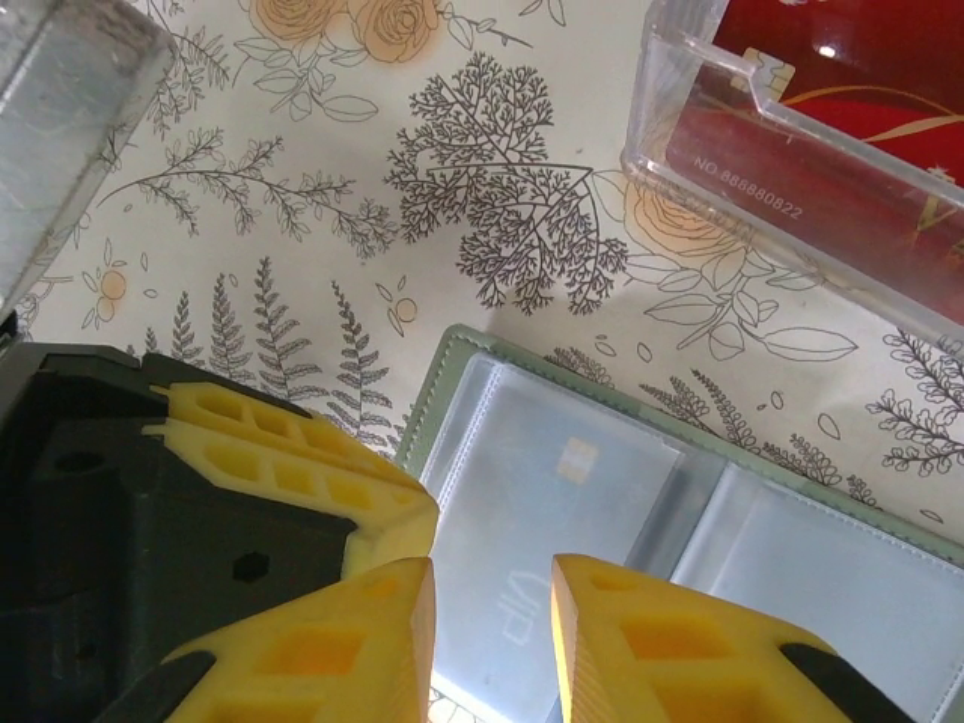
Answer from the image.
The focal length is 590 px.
Relative to the gripper, is the pale card at [550, 482] on the left? (Y/N) -> N
how far do I still have to push forward to be even with the pale card at [550, 482]
Roughly is fine. Tell me briefly. -> 6 cm in the pointing direction.
